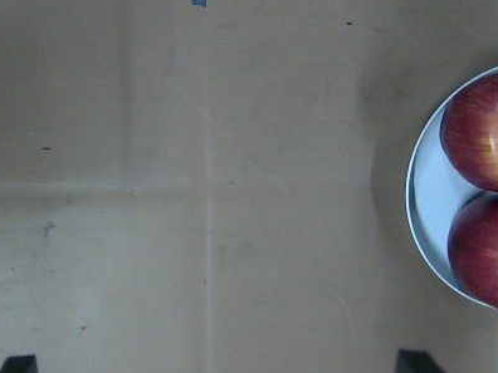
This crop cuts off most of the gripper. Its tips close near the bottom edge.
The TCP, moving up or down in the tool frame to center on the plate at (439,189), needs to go 0.2 inches up.
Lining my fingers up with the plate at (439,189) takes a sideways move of 7.2 inches right.
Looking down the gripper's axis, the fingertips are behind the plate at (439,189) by 10.6 inches.
